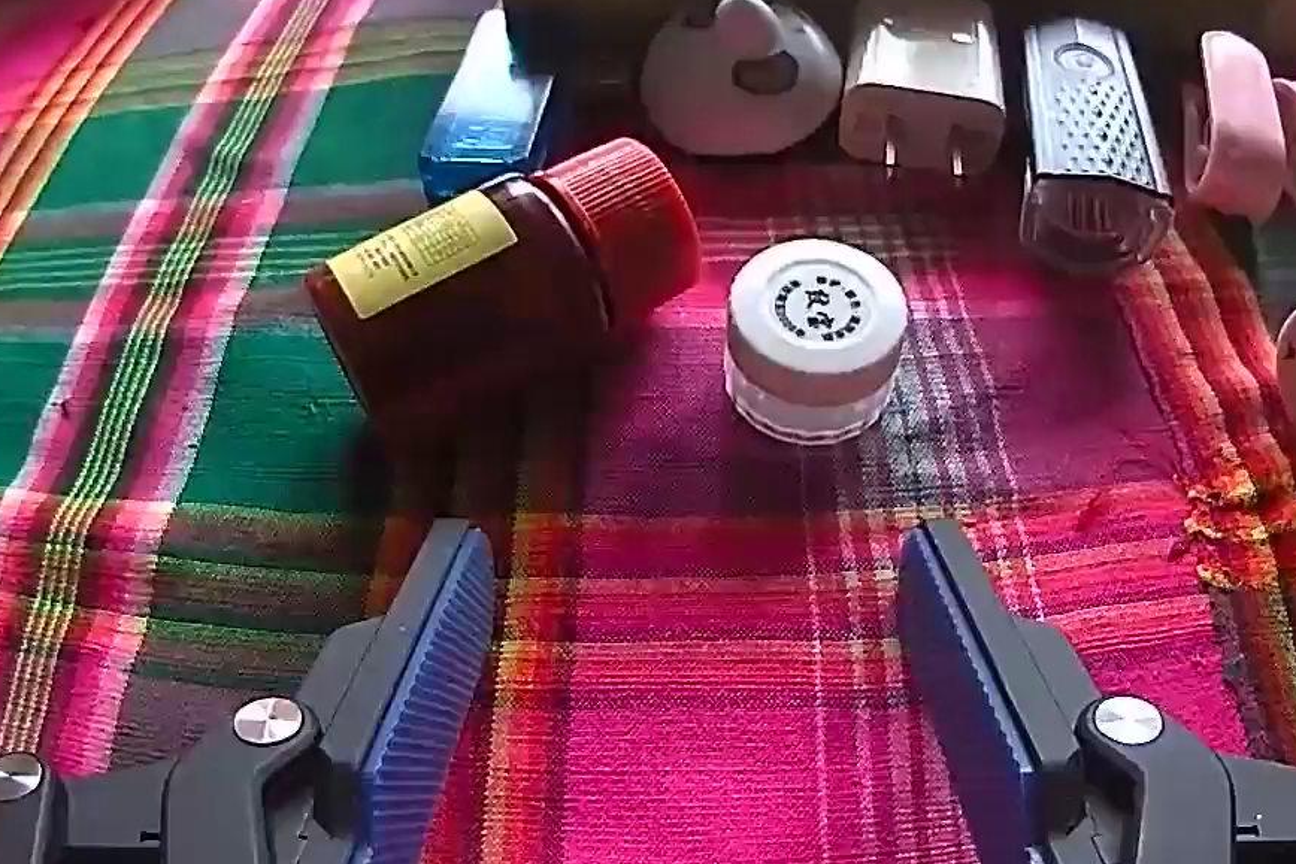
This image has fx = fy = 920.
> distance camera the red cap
5.3 in.
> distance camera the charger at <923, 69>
6.9 in.
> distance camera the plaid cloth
5.3 in.
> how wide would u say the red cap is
0.6 in.
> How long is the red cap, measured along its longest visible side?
1.0 in.
